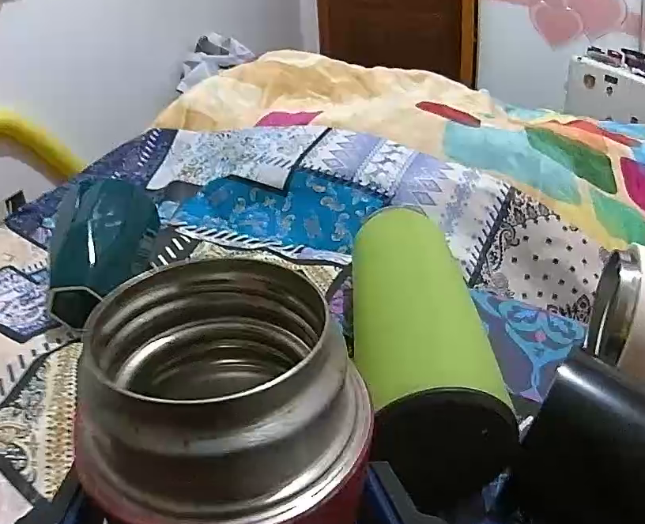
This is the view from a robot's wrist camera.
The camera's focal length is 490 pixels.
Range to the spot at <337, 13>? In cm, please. 257.7
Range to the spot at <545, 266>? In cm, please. 48.3
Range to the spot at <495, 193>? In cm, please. 50.8
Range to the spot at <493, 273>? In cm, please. 49.4
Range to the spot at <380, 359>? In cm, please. 18.7
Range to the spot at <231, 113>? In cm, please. 73.0
